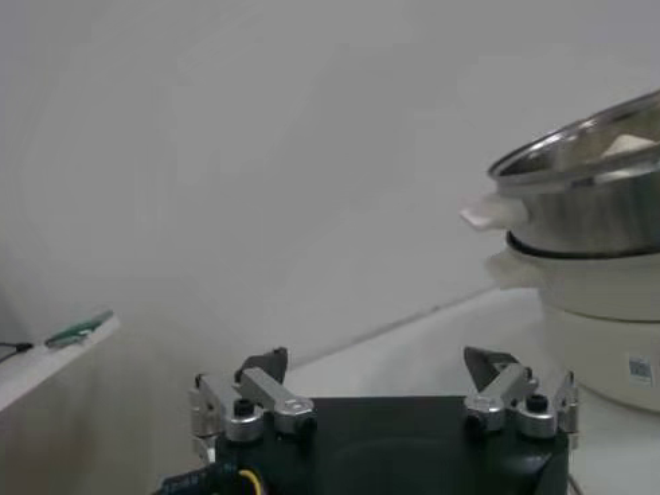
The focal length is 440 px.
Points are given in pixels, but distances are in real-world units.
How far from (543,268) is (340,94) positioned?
419 mm

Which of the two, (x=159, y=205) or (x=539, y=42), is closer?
(x=539, y=42)

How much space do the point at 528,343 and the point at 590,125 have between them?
26.4 centimetres

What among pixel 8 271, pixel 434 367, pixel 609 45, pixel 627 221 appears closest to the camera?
pixel 627 221

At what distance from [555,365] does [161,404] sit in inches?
25.78

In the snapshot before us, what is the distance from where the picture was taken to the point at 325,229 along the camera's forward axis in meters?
0.71

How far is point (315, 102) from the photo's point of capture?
671mm

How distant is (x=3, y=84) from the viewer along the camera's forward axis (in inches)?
27.43

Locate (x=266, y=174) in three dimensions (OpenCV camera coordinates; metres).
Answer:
(-0.098, -0.114, 0.698)

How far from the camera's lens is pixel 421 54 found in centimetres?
64.6

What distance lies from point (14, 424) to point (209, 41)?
757 mm

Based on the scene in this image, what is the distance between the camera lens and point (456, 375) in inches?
20.41

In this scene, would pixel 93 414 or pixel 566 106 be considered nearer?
pixel 566 106

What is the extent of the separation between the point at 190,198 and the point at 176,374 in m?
0.31

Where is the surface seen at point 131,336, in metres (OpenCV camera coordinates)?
(-0.340, 0.153, 0.771)

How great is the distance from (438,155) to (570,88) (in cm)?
21.8

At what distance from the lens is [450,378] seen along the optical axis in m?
0.52

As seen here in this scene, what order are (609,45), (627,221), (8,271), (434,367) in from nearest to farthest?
(627,221), (434,367), (609,45), (8,271)

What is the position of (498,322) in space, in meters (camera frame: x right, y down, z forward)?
(0.232, 0.103, 0.596)

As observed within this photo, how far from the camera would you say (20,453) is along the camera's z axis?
83.5 cm

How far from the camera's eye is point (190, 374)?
779mm

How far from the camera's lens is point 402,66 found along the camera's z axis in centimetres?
65.2

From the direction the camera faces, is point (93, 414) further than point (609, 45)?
Yes
